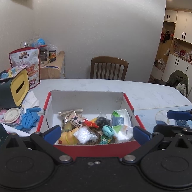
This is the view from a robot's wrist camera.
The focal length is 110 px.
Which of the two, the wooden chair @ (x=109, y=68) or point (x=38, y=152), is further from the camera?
The wooden chair @ (x=109, y=68).
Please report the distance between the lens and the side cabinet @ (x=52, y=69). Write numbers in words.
Sixty-three centimetres.
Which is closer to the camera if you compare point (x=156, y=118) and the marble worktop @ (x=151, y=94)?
Point (x=156, y=118).
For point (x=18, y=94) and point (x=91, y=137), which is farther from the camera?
Point (x=18, y=94).
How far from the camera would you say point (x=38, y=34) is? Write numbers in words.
Ninety-three centimetres.
